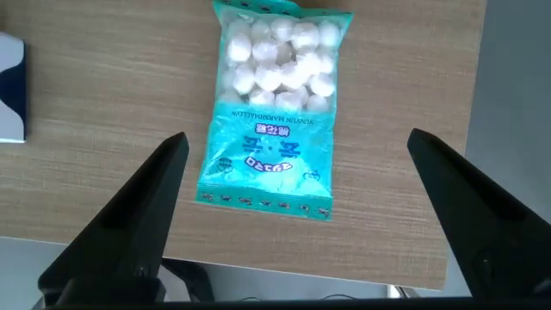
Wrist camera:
> Say the depth of the spot at pixel (x=415, y=193).
approximately 0.308 metres
> For this image, determine the depth of the spot at pixel (x=275, y=32).
approximately 0.278 metres
> Let me check the distance from the spot at pixel (x=477, y=244) to the spot at pixel (x=282, y=207).
approximately 0.224 metres
> Please compare the spot at pixel (x=477, y=244) and the spot at pixel (x=337, y=188) and say which is nearer to the camera.
the spot at pixel (x=477, y=244)
> If you measured from the camera, how much farther would the spot at pixel (x=343, y=258) be than the spot at pixel (x=117, y=279)?
approximately 0.248 metres
> Tell me the distance from the camera to the spot at pixel (x=282, y=207).
approximately 0.297 metres
